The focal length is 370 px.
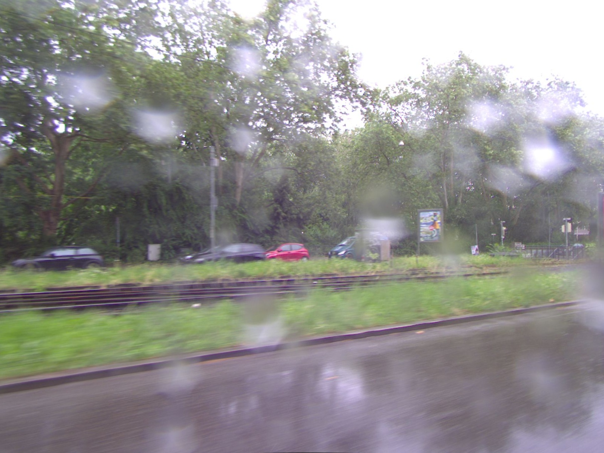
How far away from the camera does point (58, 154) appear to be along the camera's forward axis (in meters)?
22.2

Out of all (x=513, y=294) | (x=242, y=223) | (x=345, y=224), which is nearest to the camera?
(x=513, y=294)

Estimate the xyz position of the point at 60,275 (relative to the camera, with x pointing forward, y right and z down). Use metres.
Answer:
(11.79, -7.55, 1.48)

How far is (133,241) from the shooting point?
25.3m

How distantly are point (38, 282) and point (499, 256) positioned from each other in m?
23.5

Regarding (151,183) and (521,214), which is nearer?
(151,183)

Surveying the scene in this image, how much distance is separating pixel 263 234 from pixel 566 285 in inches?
885

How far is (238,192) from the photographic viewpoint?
29.3 meters

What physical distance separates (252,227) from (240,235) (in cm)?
266

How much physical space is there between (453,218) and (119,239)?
34.0 m

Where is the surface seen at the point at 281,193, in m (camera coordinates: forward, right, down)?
(31.21, -1.72, -2.63)

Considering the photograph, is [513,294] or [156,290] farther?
[156,290]

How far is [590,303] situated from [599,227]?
22.1 feet

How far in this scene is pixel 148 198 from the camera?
2639cm

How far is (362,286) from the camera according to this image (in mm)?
7930

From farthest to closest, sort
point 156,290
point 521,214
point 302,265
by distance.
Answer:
point 521,214
point 302,265
point 156,290

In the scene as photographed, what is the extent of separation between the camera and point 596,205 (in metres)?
13.7

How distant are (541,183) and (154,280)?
183 feet

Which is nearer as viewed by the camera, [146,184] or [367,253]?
[367,253]

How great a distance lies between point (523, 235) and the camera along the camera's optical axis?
55.1 m

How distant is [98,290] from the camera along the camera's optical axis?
967cm

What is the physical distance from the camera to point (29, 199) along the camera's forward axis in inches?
822

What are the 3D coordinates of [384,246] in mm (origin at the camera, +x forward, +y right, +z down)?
(20206, 4478, 1058)
